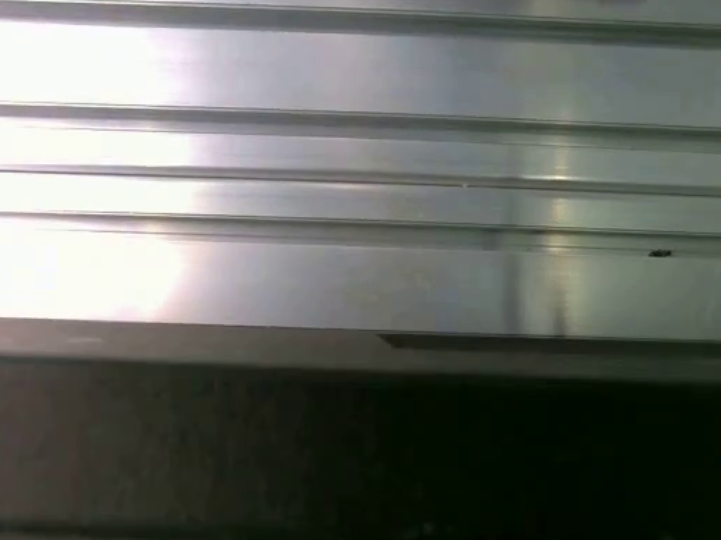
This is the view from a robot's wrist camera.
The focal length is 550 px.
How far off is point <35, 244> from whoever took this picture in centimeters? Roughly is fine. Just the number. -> 21
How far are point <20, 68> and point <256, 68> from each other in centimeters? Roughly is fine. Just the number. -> 9
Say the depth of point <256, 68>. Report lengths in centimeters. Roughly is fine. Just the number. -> 21
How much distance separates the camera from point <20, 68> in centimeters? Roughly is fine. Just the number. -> 21
